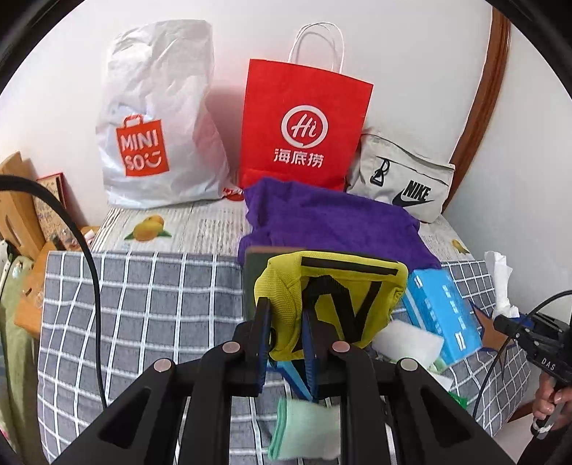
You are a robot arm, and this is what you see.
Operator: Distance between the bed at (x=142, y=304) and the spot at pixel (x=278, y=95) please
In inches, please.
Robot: 15.2
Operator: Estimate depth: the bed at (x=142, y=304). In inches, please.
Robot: 9.1
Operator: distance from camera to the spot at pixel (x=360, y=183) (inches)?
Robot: 19.2
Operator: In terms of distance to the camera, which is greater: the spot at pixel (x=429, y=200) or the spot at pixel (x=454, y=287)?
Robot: spot at pixel (x=429, y=200)
